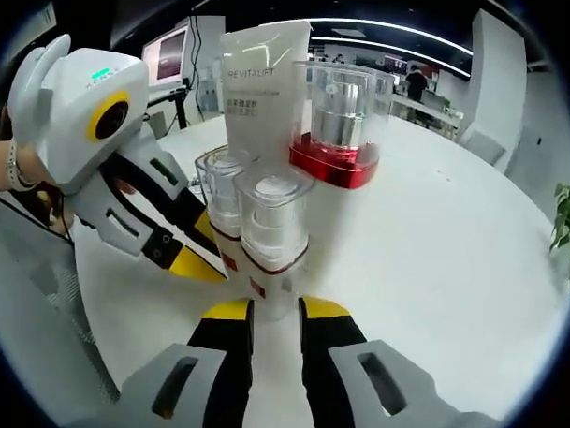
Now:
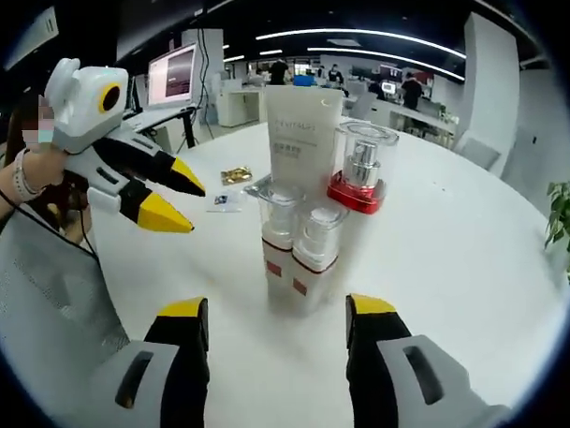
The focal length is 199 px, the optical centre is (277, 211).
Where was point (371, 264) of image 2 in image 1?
[362, 260]
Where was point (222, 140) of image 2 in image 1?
[212, 122]
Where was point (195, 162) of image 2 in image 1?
[184, 144]
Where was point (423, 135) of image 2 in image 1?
[426, 127]
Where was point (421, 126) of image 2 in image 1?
[425, 119]
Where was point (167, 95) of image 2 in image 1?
[158, 77]
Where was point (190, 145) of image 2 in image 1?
[182, 127]
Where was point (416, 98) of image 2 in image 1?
[420, 91]
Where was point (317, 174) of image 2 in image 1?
[278, 134]
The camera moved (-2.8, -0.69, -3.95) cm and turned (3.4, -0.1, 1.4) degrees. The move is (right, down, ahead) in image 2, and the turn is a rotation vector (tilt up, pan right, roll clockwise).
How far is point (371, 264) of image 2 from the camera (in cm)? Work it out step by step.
In image 1: (362, 260)
Lens distortion: too large to triangulate
Depth ≈ 22.5 cm
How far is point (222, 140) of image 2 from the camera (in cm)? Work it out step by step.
In image 1: (212, 122)
Lens distortion: too large to triangulate
Depth ≈ 61.6 cm
